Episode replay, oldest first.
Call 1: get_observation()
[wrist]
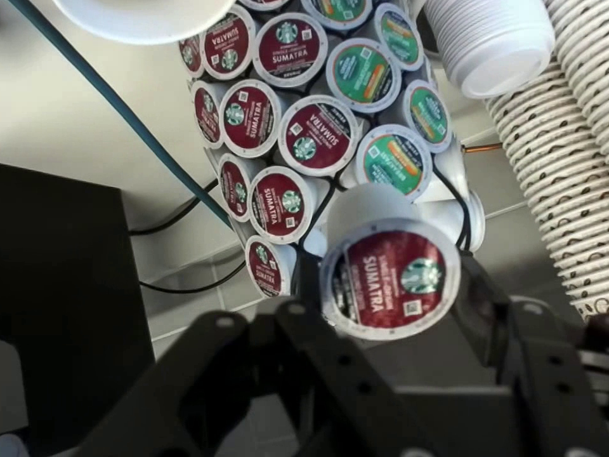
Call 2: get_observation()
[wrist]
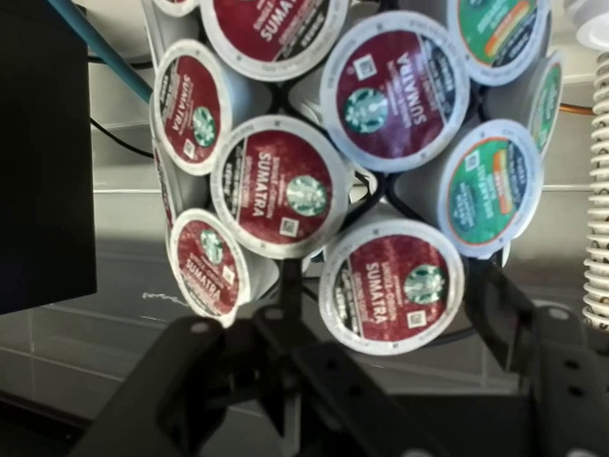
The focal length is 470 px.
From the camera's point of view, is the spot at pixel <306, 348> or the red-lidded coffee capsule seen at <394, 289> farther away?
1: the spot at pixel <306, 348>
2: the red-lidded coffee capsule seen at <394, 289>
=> 2: the red-lidded coffee capsule seen at <394, 289>
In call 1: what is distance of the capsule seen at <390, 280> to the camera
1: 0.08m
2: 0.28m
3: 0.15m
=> 3: 0.15m
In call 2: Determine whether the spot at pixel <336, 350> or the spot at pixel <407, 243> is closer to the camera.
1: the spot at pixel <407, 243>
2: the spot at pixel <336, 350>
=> 2: the spot at pixel <336, 350>
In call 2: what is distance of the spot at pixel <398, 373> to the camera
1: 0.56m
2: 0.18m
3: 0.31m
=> 1: 0.56m
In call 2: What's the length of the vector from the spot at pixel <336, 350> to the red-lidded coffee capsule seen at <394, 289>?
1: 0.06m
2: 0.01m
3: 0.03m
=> 1: 0.06m
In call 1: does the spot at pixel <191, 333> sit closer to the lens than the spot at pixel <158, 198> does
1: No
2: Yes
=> 2: Yes
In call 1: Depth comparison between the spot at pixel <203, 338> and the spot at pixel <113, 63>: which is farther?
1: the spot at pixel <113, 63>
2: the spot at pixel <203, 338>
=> 1: the spot at pixel <113, 63>
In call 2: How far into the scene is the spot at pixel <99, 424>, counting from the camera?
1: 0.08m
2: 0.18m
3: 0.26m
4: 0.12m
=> 1: 0.08m
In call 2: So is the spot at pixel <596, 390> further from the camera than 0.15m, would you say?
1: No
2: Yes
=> 1: No
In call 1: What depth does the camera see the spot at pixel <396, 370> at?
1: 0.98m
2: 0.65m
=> 2: 0.65m
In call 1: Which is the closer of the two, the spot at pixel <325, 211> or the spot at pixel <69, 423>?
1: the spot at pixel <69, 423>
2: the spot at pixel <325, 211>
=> 2: the spot at pixel <325, 211>
